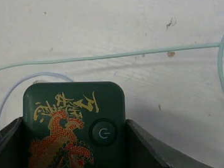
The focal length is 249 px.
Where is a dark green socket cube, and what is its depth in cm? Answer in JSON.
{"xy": [73, 133], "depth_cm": 13.1}
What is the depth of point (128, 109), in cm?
23.0
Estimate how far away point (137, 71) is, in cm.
22.8
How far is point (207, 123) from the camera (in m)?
0.197
